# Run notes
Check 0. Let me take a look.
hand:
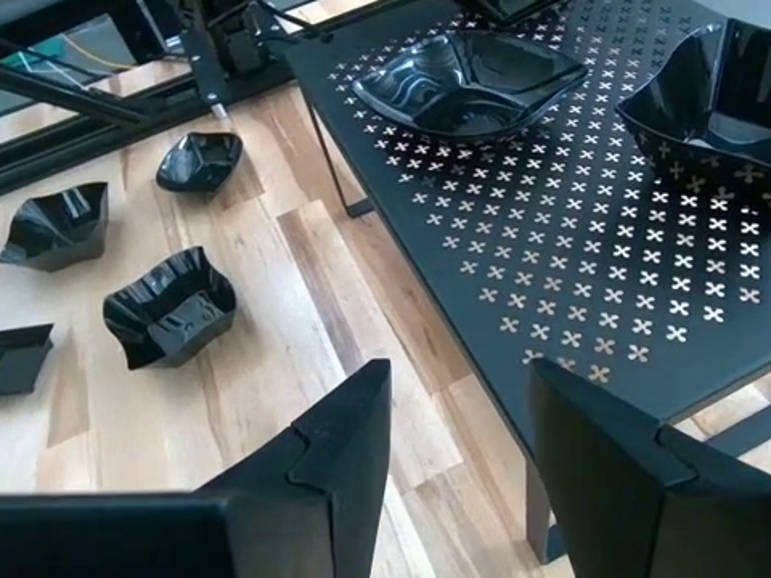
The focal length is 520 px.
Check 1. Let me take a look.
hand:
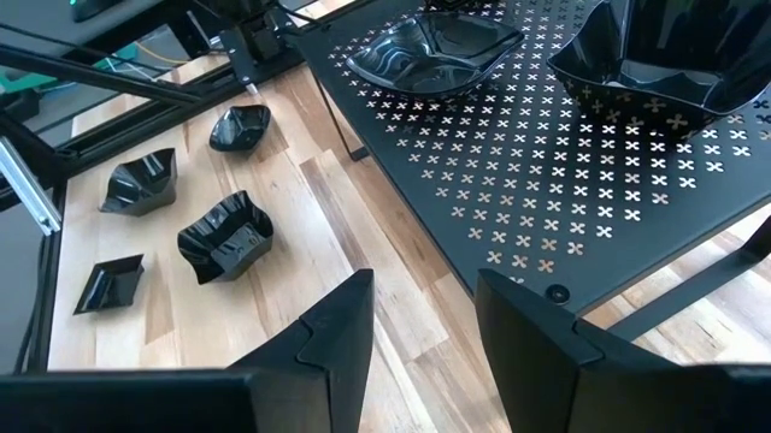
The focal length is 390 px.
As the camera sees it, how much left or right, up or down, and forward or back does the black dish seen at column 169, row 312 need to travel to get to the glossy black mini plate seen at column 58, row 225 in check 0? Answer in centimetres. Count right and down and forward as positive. [-14, -8, 8]
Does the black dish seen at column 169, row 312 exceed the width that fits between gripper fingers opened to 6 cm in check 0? yes
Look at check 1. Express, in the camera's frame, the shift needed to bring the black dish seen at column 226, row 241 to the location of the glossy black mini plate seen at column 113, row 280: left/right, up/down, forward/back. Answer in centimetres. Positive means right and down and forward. [-13, 4, 1]
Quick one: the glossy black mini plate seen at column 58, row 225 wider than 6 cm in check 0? yes
